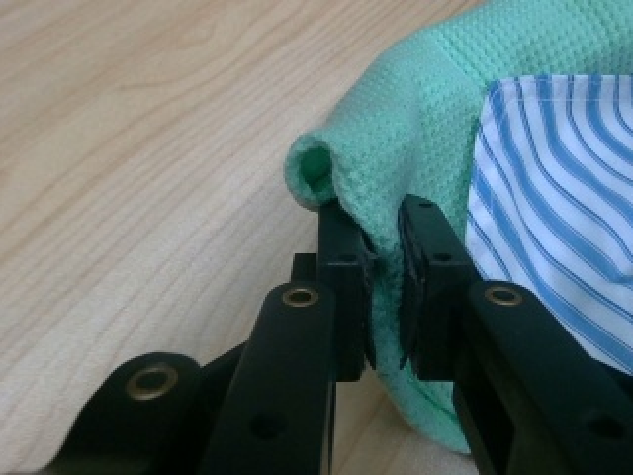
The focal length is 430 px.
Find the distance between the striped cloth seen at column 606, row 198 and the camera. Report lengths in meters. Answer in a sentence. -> From where the picture was taken, the striped cloth seen at column 606, row 198 is about 0.111m away.
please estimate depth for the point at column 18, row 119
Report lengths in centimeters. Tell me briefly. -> The point at column 18, row 119 sits 14.6cm from the camera.
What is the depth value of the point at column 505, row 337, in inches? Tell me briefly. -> The depth of the point at column 505, row 337 is 2.4in.
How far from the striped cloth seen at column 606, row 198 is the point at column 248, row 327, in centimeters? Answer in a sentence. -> The straight-line distance between the point at column 248, row 327 and the striped cloth seen at column 606, row 198 is 10.5cm.
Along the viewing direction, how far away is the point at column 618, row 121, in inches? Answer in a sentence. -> Looking through the camera, the point at column 618, row 121 is about 4.5in away.
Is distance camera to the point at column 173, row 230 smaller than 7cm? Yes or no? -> no
